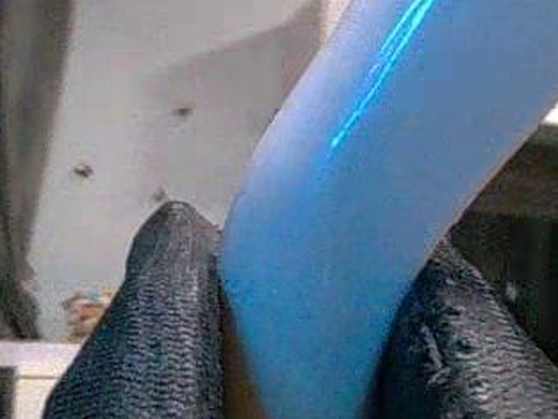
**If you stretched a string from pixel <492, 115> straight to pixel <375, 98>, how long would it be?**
It's about 1.3 cm.

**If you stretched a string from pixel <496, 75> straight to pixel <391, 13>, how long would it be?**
It's about 1.2 cm.

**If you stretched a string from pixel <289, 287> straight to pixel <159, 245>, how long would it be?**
It's about 1.8 cm.

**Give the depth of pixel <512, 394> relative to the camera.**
Somewhere near 6.3 cm.

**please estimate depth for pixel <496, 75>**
7.4 cm, roughly.

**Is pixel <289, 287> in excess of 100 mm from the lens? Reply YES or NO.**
NO

